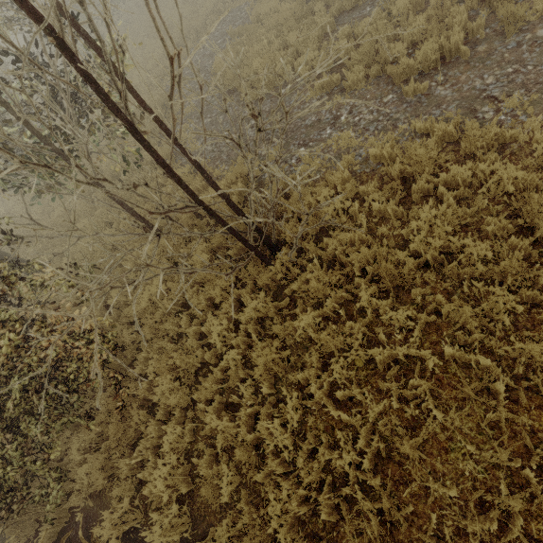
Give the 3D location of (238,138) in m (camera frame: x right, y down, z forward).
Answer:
(-0.37, -1.50, 3.47)

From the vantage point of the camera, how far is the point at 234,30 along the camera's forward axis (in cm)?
1276

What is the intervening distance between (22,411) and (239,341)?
3458 mm

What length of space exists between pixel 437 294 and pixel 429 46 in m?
5.52

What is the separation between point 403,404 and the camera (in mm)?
3986

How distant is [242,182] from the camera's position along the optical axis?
7.63m

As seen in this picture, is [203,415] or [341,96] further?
[341,96]

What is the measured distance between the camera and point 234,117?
32.2ft

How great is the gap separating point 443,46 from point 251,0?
11768 millimetres

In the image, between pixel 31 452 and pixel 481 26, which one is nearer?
pixel 31 452

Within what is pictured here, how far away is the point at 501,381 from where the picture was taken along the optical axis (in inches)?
131

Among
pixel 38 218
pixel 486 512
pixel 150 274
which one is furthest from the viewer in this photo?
pixel 38 218

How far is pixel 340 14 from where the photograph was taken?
9713mm

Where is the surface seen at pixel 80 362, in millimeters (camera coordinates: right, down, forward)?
(-3168, 1527, 5138)

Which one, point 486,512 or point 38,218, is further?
point 38,218

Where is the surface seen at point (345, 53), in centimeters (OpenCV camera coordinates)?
(202, -590, 822)

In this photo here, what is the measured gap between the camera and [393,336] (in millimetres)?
4122

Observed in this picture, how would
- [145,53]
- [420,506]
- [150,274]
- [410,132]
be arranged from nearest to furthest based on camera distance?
[420,506]
[410,132]
[150,274]
[145,53]

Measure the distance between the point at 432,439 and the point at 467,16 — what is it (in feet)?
29.1

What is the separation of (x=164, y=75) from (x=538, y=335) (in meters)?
17.2

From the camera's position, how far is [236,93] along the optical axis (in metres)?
10.5

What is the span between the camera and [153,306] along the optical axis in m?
6.85

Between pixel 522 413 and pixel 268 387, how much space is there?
10.8 feet
